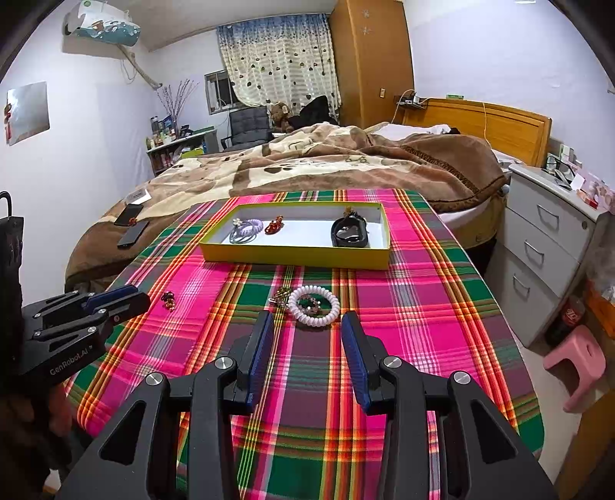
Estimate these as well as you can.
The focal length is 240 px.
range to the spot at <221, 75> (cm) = 203
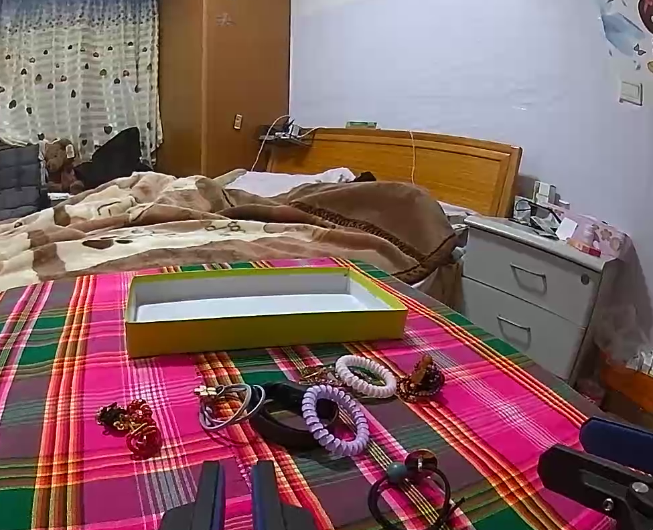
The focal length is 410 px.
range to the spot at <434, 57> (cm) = 160
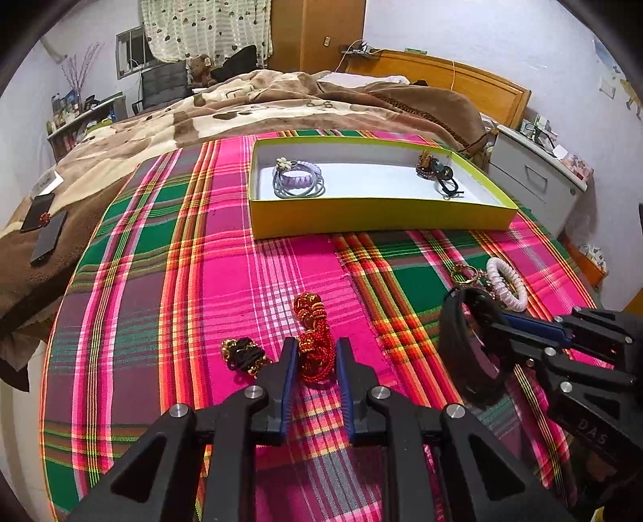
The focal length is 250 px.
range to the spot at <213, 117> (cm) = 60
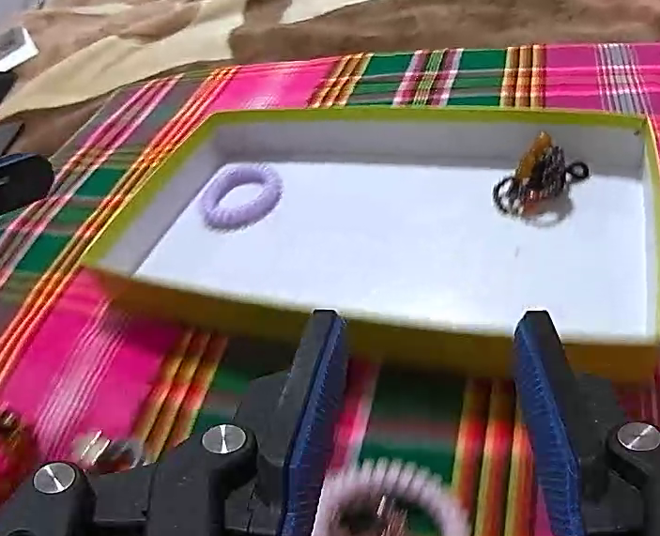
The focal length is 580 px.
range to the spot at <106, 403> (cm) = 26
